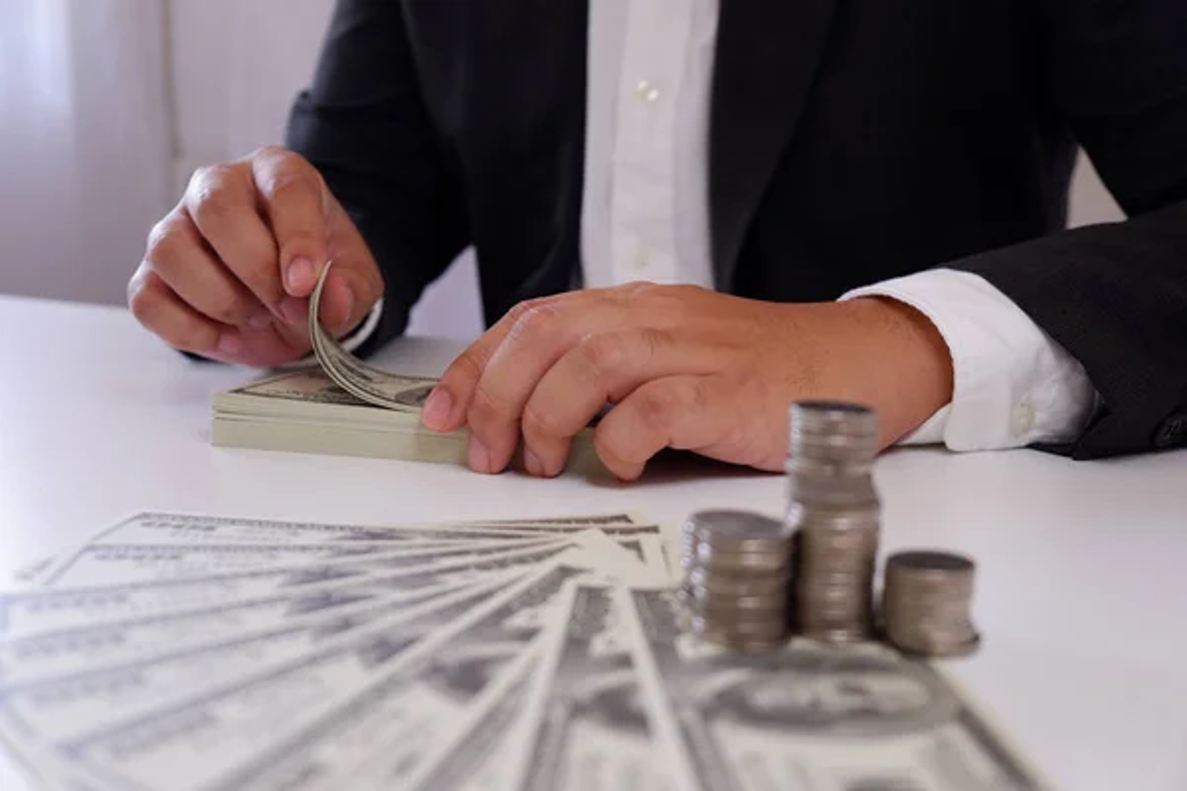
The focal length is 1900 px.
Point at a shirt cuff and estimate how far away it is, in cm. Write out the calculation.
Location: (994, 366)
Edge pixels: (909, 275), (1063, 441)
Span in pixels = sqrt((1063 - 909)^2 + (441 - 275)^2) = 226 px
Physical span ≈ 7.9 cm
Depth = focal length * physical span / span in pixels = 1900 * 7.9 / 226 = 66.4 cm
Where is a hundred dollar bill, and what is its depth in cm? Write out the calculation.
Location: (281, 532)
Edge pixels: (95, 536), (598, 525)
Span in pixels = sqrt((598 - 95)^2 + (536 - 525)^2) = 503 px
Physical span ≈ 14.5 cm
Depth = focal length * physical span / span in pixels = 1900 * 14.5 / 503 = 54.8 cm
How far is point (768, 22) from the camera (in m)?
0.878
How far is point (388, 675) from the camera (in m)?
0.454
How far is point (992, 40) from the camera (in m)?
0.883
